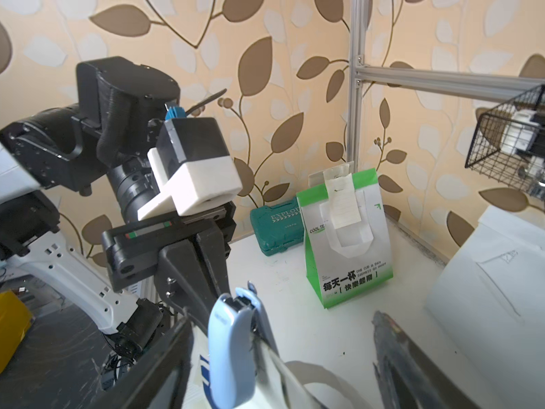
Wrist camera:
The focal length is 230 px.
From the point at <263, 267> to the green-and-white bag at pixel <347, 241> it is 282 millimeters.
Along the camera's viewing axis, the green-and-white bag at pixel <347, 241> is 530 millimeters out.
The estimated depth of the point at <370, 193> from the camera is 526 millimeters.
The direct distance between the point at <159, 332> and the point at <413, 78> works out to 822 millimeters.
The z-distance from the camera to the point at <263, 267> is 701 millimeters.
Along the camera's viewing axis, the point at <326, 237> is 520 millimeters out.
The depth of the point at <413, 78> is 543 millimeters.
